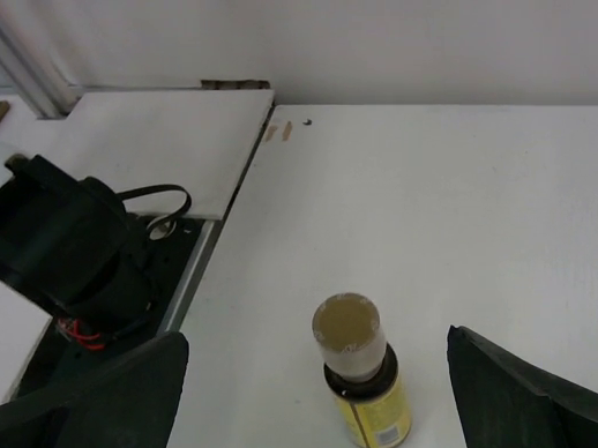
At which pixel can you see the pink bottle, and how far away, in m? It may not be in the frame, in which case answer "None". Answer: None
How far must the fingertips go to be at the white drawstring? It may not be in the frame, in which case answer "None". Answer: None
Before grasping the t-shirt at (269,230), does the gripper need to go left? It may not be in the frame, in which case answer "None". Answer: None
